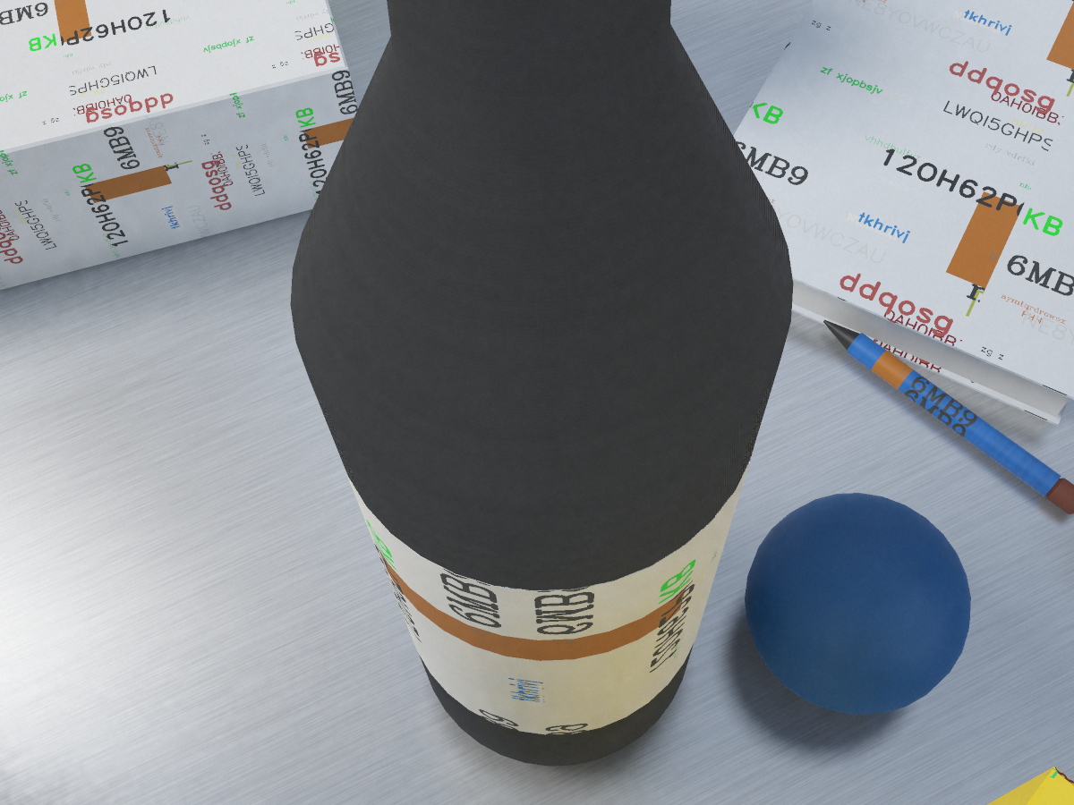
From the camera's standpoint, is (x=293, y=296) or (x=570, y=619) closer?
(x=293, y=296)

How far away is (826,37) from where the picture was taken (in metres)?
0.431

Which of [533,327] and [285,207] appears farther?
[285,207]

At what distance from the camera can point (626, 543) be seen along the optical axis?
0.643 feet

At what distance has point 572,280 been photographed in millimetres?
153

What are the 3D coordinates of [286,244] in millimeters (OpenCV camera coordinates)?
(-82, -52, 420)

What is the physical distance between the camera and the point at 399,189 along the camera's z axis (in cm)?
15.3

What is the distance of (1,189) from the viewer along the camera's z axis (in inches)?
14.74

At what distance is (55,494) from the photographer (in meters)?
0.383

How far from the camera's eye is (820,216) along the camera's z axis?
39.9cm

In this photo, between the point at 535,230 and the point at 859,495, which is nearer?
the point at 535,230

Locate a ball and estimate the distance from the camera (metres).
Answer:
(857,604), 0.305 metres

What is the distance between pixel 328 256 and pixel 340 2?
1.059ft

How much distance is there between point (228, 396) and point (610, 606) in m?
0.208

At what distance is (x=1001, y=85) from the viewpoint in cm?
42.0

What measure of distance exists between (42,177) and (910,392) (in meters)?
0.265

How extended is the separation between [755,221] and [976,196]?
253mm

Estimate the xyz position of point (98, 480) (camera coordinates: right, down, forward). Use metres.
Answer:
(-0.132, 0.024, 0.384)
